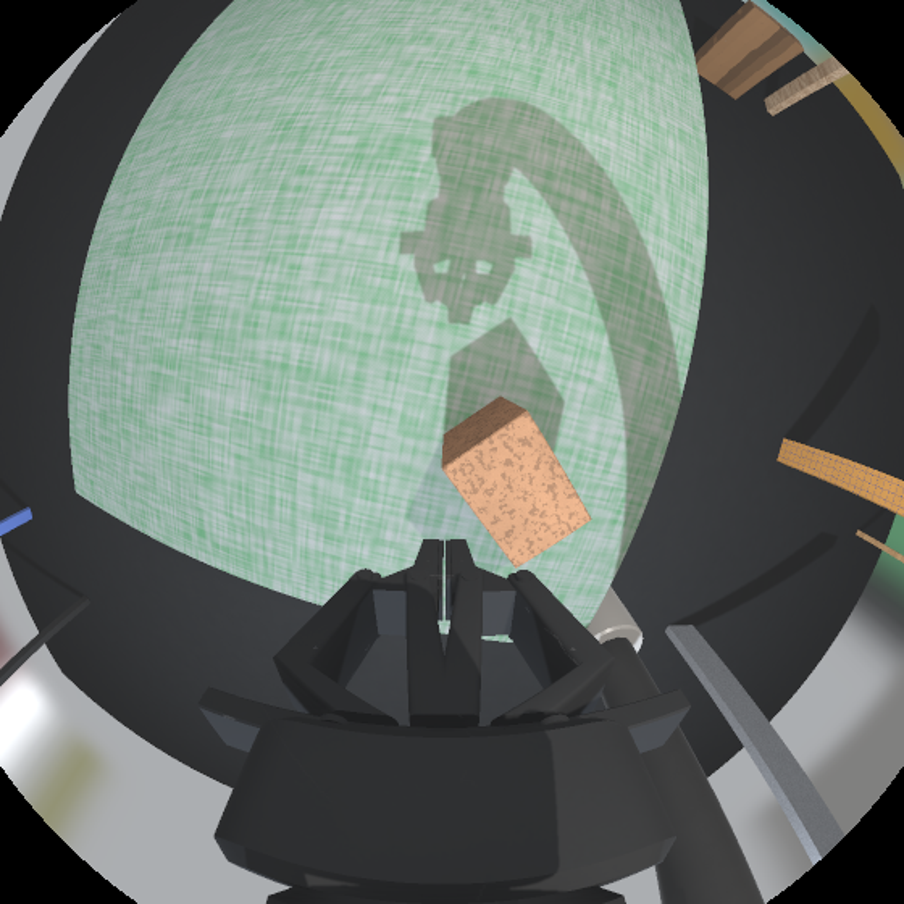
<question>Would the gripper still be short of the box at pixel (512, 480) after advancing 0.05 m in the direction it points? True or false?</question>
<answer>True.</answer>
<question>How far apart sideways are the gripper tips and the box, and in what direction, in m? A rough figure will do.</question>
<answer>I'd say 0.04 m to the right.</answer>
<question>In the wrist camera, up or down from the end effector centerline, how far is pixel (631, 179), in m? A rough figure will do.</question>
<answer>0.27 m up in the tool frame.</answer>
